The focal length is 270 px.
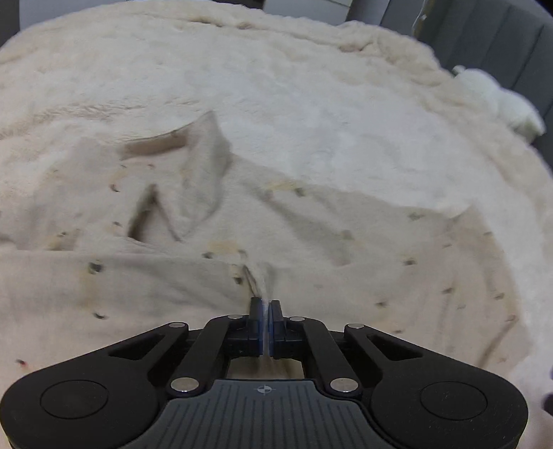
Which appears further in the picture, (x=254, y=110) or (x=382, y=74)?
(x=382, y=74)

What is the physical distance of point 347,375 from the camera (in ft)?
0.204

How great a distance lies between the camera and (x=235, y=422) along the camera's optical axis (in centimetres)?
4.5

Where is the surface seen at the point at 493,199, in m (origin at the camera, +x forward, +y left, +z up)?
(0.429, -0.450, 0.061)

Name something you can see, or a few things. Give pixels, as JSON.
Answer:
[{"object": "grey headboard", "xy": [506, 44]}, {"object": "beige shirt", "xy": [345, 262]}]

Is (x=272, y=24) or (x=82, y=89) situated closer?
(x=82, y=89)

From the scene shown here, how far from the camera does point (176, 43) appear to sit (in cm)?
49.9

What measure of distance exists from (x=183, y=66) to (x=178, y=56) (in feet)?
0.197

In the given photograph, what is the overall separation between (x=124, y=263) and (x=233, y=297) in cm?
6.6

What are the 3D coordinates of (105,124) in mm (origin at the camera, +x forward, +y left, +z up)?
(271, 207, 128)

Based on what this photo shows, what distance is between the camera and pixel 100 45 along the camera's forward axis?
435mm

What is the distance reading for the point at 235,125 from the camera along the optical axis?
0.323 metres

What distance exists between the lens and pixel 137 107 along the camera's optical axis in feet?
1.011

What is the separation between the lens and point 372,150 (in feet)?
1.224

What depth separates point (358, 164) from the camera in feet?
1.100

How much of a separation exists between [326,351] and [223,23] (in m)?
0.899

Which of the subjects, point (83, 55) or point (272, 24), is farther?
point (272, 24)

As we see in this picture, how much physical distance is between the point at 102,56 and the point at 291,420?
2.122ft
